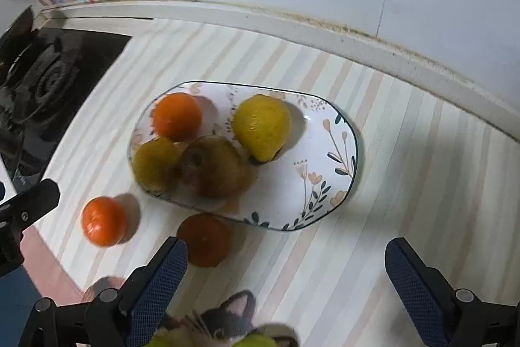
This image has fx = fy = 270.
Q: On a mirror-reversed display of this view, which side of the lemon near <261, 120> would the orange near <176, 114> show up on, left or right?
A: Right
Q: If this photo were turned upside down, would the orange near <176, 114> show up to the left or right of the lemon?
A: Right
